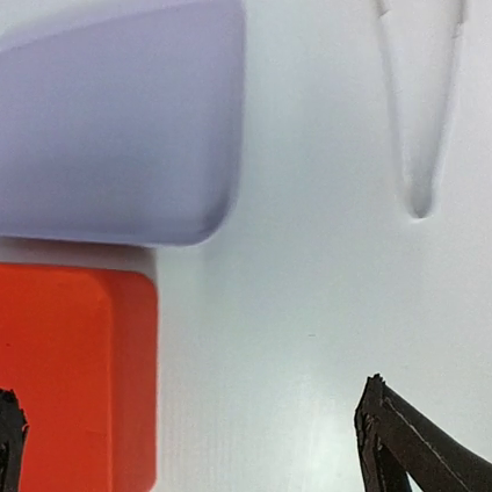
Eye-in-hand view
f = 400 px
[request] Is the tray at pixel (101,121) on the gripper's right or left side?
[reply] left
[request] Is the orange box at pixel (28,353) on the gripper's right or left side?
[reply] left
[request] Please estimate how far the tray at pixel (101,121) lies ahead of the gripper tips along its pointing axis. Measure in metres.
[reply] 0.266 metres
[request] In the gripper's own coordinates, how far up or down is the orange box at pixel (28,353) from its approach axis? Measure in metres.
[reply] down: 0.103 metres
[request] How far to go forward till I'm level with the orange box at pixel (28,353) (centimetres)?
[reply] 11.6 centimetres
